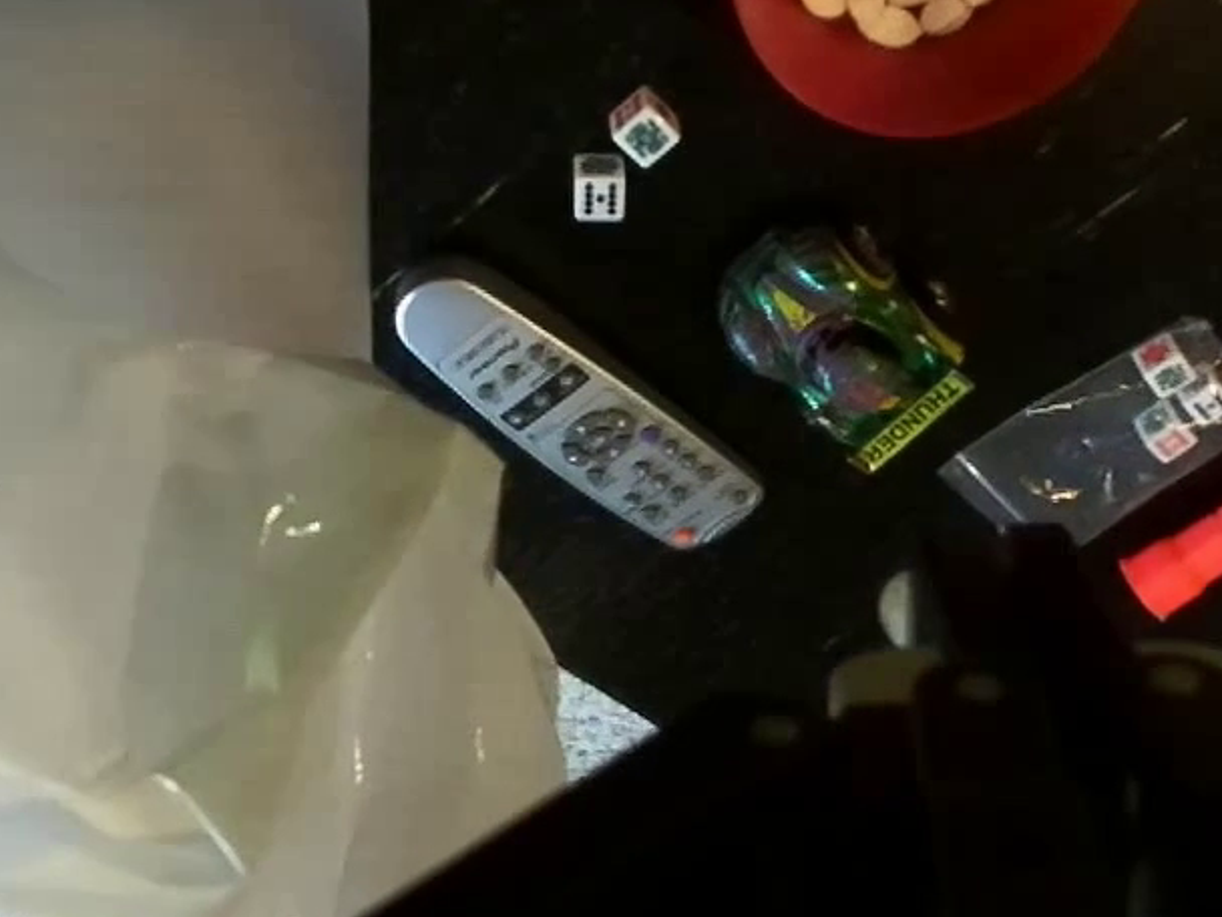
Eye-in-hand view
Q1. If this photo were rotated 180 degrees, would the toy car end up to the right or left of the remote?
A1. left

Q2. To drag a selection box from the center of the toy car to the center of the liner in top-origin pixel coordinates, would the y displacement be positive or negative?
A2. positive

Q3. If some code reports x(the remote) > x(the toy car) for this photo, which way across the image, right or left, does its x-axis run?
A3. left

